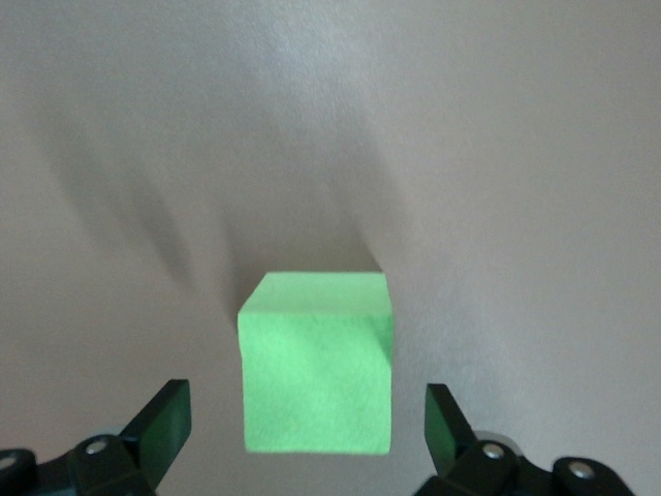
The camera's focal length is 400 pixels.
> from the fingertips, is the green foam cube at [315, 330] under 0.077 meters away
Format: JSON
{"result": true}
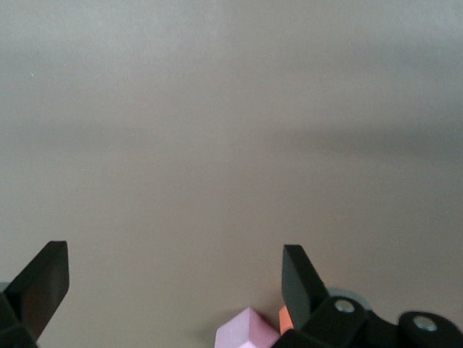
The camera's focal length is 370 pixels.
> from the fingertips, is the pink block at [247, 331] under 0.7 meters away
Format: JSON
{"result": true}
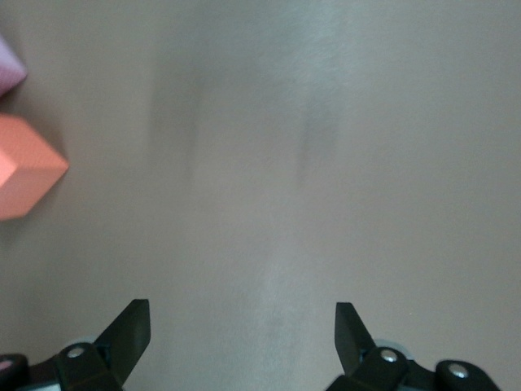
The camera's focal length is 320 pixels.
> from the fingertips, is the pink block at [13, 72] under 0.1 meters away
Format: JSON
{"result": false}
